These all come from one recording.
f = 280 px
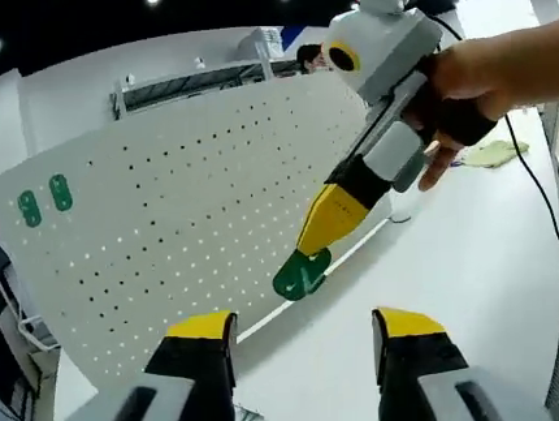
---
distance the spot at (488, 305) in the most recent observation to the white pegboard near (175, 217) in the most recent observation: 17 inches.
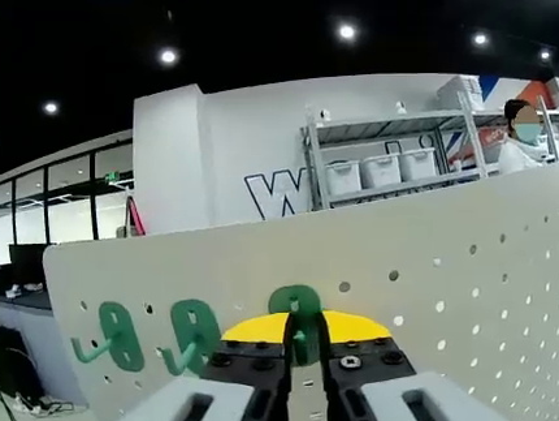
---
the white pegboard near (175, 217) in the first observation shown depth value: 14 inches.
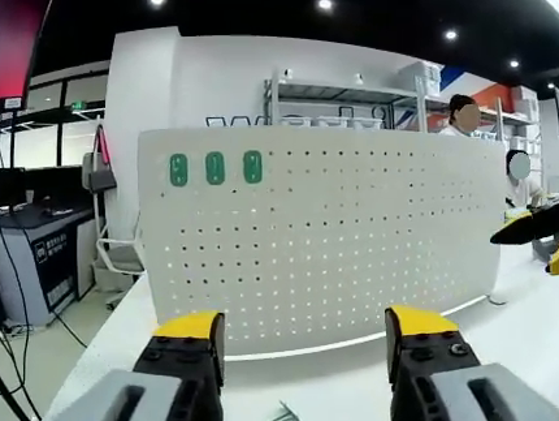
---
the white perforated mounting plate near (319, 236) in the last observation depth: 16 inches.
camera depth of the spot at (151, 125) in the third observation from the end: 13 inches.
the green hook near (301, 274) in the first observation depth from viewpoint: 7 inches.
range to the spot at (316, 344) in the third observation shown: 17 inches.
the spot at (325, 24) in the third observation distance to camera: 102 inches.
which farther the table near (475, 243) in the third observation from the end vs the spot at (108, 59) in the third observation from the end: The spot at (108, 59) in the third observation from the end.
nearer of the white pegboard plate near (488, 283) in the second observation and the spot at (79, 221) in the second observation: The white pegboard plate near (488, 283) in the second observation.
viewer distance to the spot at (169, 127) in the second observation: 92 inches.
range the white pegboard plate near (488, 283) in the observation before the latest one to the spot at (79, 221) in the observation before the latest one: 162 inches.
